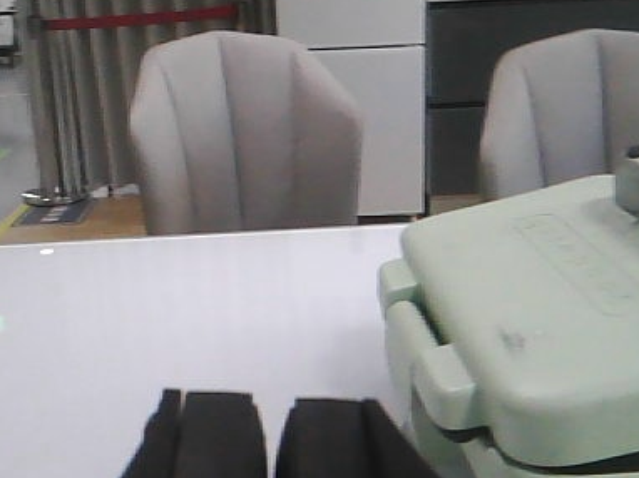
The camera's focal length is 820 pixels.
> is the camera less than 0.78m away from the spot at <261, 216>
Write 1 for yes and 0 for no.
0
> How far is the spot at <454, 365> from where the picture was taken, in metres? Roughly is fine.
0.41
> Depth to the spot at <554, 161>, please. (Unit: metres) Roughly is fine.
1.40
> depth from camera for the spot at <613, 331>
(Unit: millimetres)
390
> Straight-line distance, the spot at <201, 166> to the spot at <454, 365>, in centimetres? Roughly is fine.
137
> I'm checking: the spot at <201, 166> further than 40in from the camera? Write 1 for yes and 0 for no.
1
